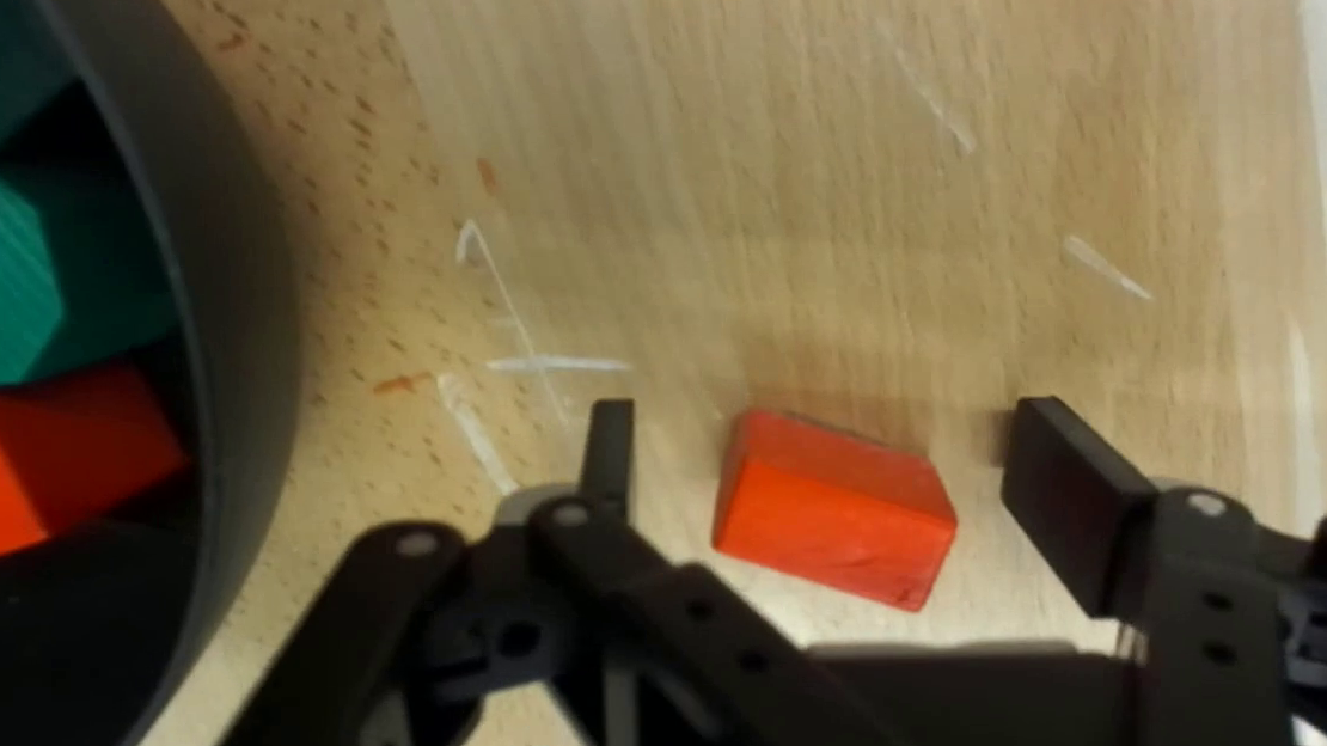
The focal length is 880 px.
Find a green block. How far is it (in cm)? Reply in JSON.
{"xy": [42, 282], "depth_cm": 13.1}
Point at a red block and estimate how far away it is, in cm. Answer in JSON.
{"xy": [833, 509], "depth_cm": 14.5}
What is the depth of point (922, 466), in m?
0.16
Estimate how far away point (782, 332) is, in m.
0.16
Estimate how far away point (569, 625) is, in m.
0.12
